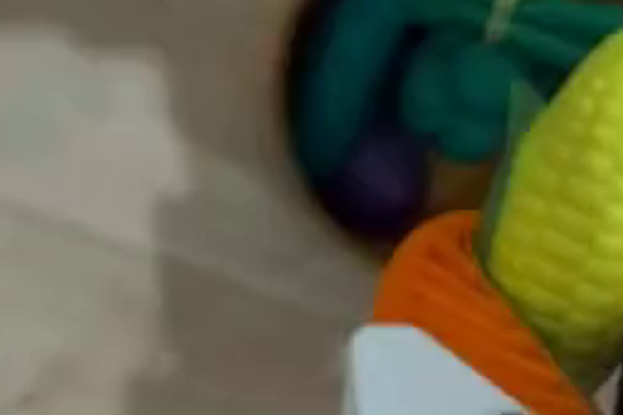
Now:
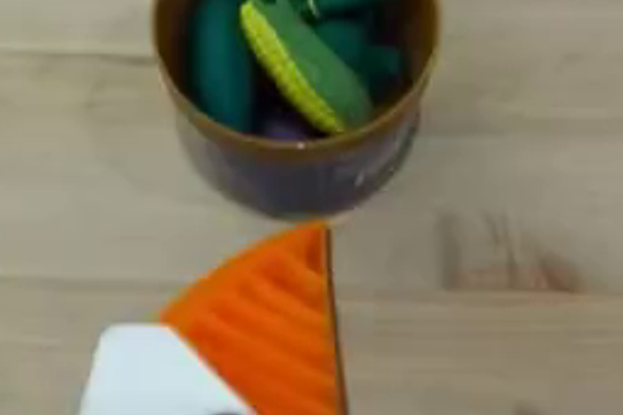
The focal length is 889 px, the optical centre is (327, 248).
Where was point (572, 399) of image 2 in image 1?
out of view
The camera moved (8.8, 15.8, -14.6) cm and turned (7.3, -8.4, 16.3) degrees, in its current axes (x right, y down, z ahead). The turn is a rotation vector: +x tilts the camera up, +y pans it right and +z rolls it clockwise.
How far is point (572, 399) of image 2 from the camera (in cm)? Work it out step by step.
Same point in image 1: out of view, so can't triangulate
Depth by eye ~ 52.6 cm
